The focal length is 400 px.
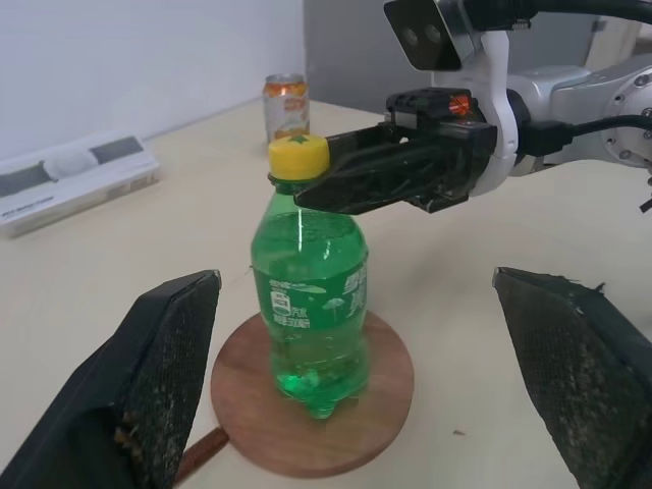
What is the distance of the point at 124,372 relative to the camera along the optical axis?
0.199ft

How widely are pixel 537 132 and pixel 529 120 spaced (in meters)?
0.015

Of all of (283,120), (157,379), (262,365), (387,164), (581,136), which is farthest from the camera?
(283,120)

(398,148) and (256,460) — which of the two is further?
(256,460)

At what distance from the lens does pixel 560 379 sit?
7.5 cm

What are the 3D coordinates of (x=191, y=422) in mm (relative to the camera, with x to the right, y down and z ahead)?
(-27, 35, 80)

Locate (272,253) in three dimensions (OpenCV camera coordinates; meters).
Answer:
(-0.026, 0.003, 0.195)

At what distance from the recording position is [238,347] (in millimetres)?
298

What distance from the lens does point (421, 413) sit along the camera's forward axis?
0.264m

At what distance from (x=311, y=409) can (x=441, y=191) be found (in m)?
0.152

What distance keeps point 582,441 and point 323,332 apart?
152mm

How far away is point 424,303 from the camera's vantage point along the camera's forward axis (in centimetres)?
34.1

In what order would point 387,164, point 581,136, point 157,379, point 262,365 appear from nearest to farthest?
point 157,379 < point 387,164 < point 581,136 < point 262,365

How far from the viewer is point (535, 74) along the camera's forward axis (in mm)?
229

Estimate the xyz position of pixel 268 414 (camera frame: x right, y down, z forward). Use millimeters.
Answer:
(-37, 108, 257)

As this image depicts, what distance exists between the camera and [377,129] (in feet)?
0.803

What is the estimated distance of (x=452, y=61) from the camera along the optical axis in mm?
194

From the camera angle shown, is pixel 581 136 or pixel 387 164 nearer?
pixel 387 164

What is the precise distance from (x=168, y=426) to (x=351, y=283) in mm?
140

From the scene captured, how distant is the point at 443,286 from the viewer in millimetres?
356

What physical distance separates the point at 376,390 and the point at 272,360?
74 mm

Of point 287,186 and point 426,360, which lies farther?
point 426,360

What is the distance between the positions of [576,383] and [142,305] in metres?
0.080
